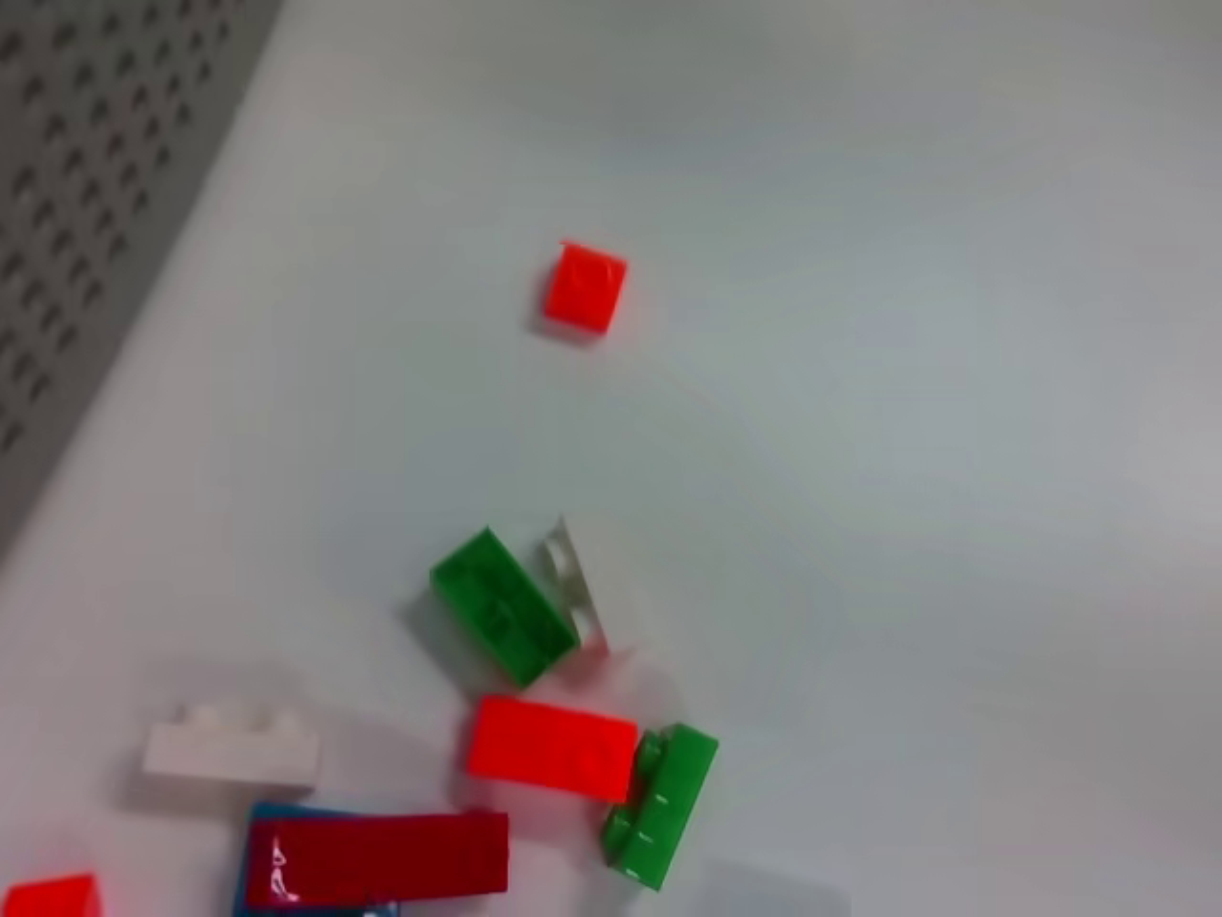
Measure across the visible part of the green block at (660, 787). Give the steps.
Actual size ≈ 3.1 cm
Edges: (624, 874), (686, 726)
Size in pixels = sqrt((686 - 624)^2 + (874 - 726)^2) = 160 px
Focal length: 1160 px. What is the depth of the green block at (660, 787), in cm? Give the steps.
Depth = focal length * actual size / size in pixels = 1160 * 3.1 / 160 = 22.5 cm
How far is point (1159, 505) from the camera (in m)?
0.283
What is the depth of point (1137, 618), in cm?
27.4
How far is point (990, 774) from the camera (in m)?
0.260
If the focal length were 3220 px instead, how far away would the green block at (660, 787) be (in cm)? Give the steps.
Depth = focal length * actual size / size in pixels = 3220 * 3.1 / 160 = 62.4 cm
